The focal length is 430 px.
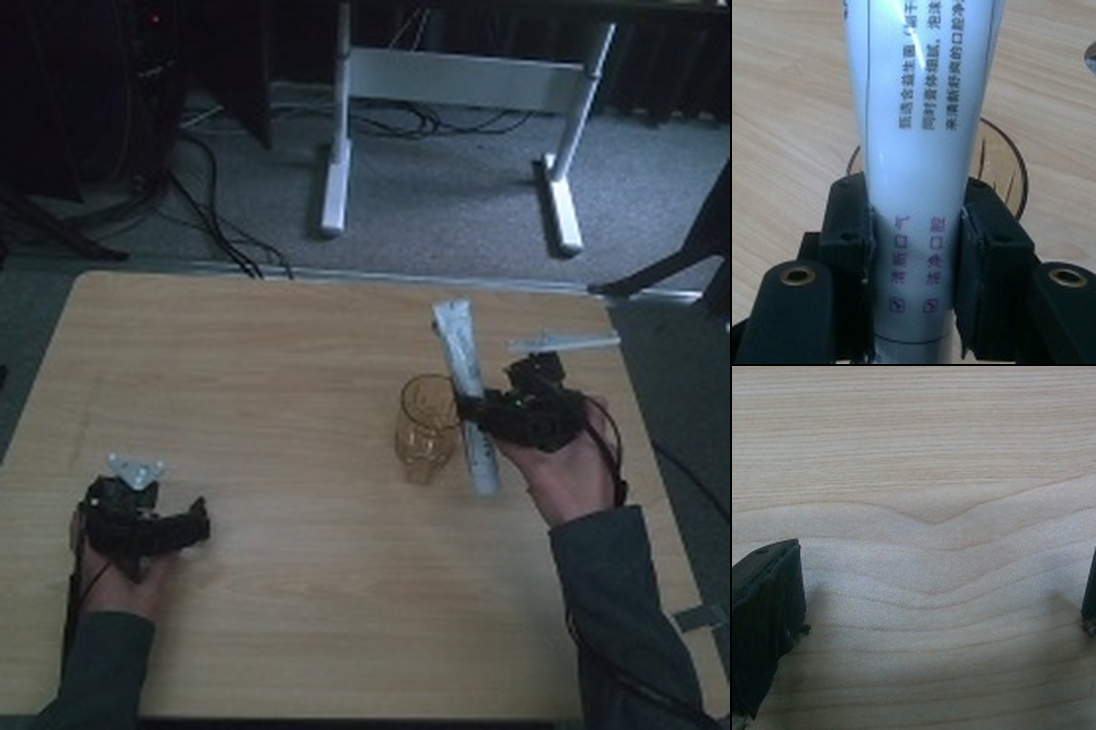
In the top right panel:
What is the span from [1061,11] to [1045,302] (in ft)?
1.20

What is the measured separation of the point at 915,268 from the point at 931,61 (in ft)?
0.13

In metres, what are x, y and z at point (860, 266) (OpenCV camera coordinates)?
(-0.010, 0.015, 0.076)

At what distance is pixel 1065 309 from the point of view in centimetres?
6.6

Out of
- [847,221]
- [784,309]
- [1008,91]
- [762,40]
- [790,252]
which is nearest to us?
[784,309]

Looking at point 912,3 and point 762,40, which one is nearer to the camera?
point 912,3

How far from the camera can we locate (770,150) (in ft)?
1.08

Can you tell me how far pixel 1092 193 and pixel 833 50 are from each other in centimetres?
24.4

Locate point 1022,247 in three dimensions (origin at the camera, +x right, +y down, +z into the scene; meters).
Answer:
(0.019, 0.011, 0.077)

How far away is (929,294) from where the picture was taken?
8.9 cm

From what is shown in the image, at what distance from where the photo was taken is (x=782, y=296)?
6.4 cm

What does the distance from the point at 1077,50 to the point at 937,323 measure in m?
0.32

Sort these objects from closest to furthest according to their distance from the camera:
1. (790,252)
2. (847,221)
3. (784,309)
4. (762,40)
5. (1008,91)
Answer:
(784,309) → (847,221) → (790,252) → (1008,91) → (762,40)

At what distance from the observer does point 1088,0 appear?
38.2 cm

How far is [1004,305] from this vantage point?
80 millimetres

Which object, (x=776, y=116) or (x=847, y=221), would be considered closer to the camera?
(x=847, y=221)

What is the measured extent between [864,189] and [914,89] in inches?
1.11

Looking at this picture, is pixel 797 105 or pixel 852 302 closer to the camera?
pixel 852 302

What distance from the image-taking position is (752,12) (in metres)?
0.42

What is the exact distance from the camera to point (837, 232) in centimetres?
7.8

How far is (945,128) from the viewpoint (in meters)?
0.08

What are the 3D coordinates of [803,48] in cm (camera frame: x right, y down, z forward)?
(-10.2, -12.3, 38.7)

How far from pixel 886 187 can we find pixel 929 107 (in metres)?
0.02
